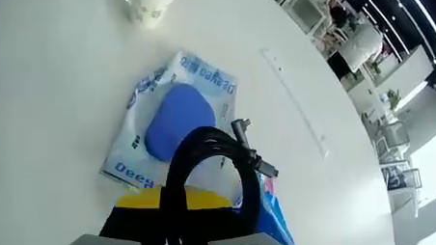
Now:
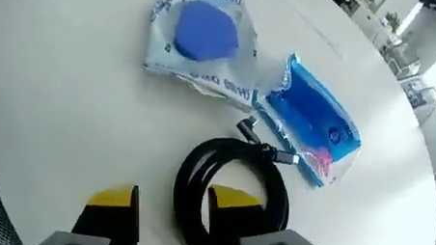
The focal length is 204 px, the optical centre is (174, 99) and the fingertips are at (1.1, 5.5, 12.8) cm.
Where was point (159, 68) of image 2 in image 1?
[116, 174]
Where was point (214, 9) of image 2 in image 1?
[200, 98]
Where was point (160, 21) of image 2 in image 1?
[138, 108]
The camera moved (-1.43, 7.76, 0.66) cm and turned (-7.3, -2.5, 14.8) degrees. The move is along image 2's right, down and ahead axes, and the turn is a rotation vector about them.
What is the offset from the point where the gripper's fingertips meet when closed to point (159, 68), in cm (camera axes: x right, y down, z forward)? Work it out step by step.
Same point in image 1: (116, 174)
Lens distortion: small
Corrected for the turn = (116, 174) rotated by (7.3, 2.5, -14.8) degrees = (144, 156)
Shift in y = 156 - 68 = 88 px
Pixels from centre = 156 - 99 = 57 px
Depth = (focal length * move down - pixels from centre * move ahead) / shift = (204 * 7.76 - 57 * 0.66) / 88 = (1583.04 - 37.62) / 88 = 1545.42 / 88 = 17.6 cm
Right of the camera = (x - centre x) * depth / focal length = (159 - 174) * 17.6 / 204 = -1.3 cm
Down from the camera = (y - centre y) * depth / focal length = (68 - 99) * 17.6 / 204 = -2.7 cm
Offset = (right, down, depth) - fingertips = (-1.3, -2.7, 17.6) - (1.1, 5.5, 12.8) = (-2.4, -8.2, 4.8) cm
Would closing now pinch that exact spot? no
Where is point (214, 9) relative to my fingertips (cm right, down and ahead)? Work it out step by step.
Same point in image 1: (200, 98)
Lens distortion: too large to triangulate
Depth ~ 25.2 cm
Right of the camera ~ 5.5 cm
Down from the camera ~ -12.2 cm
Offset = (right, down, depth) - fingertips = (5.5, -12.2, 25.2) - (1.1, 5.5, 12.8) = (4.4, -17.7, 12.4) cm
Would closing now pinch that exact spot? no
